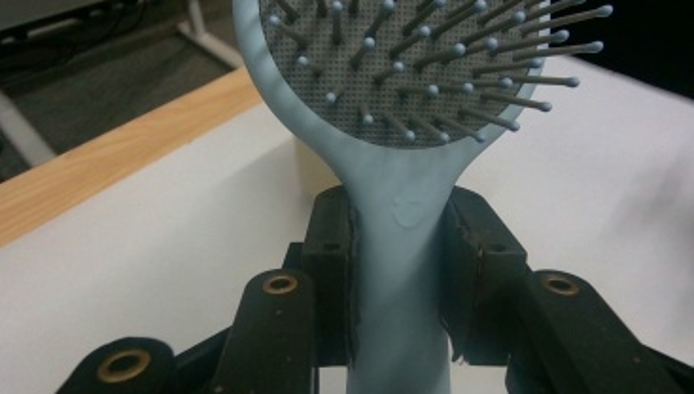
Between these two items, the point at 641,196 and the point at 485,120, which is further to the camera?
the point at 641,196

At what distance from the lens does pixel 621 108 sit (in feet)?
1.400

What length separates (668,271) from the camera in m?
0.293

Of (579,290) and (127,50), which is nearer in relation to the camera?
(579,290)

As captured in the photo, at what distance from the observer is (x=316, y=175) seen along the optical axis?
0.300 meters

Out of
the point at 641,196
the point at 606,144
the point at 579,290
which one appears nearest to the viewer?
the point at 579,290

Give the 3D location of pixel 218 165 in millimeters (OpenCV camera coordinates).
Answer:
(-112, -27, 361)

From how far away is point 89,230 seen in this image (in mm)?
312

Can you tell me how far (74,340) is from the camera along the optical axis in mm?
255

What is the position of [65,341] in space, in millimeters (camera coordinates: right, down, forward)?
(-174, 89, 254)

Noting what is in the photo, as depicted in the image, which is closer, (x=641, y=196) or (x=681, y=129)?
(x=641, y=196)

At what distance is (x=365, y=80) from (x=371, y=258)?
0.038 m

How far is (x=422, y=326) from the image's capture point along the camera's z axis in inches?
3.61

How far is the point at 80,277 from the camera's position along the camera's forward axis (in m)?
0.285

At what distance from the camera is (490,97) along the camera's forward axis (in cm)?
8.2

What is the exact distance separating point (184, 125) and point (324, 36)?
0.388 metres

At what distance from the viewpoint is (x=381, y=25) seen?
0.264 feet

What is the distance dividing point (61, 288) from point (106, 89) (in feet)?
4.932

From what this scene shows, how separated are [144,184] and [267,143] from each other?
0.110 meters

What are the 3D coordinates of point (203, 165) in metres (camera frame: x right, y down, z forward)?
(-0.125, -0.027, 0.361)

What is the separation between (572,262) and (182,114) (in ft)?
1.299

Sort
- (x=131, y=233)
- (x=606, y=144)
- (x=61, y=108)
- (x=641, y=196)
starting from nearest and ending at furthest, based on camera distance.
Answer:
(x=131, y=233)
(x=641, y=196)
(x=606, y=144)
(x=61, y=108)
